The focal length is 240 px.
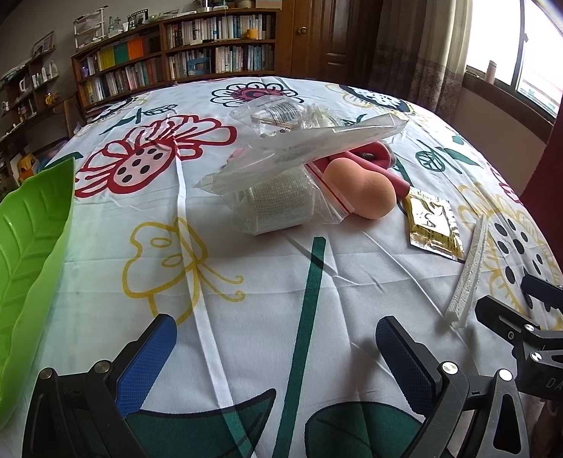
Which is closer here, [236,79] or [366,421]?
[366,421]

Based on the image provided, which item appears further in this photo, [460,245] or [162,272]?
[460,245]

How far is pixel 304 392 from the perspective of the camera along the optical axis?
88 mm

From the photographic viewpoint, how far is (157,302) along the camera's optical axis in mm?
112

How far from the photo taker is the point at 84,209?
0.156 metres

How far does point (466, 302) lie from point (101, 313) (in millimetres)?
236

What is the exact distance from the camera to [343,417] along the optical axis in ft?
0.259

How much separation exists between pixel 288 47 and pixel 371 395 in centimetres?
198.8

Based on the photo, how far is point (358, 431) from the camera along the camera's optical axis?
73 mm

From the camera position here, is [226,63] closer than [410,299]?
No

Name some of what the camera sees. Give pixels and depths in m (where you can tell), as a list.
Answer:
- green leaf-shaped tray (15, 275)
- pink foam curler (371, 156)
- peach sponge (367, 191): 0.144 m
- flower-print cloth (237, 263): 0.133 m
- white bandage roll (279, 202): 0.127 m

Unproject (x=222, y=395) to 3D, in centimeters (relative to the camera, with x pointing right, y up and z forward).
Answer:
(-2.6, -7.4, 8.4)

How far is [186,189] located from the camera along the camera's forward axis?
174 mm

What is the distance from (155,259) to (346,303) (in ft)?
0.379

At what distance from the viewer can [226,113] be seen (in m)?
0.279

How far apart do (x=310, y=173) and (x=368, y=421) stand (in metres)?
0.145

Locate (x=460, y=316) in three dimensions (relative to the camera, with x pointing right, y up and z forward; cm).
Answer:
(12.0, -5.4, 11.5)

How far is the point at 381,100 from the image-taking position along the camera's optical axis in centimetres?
39.8
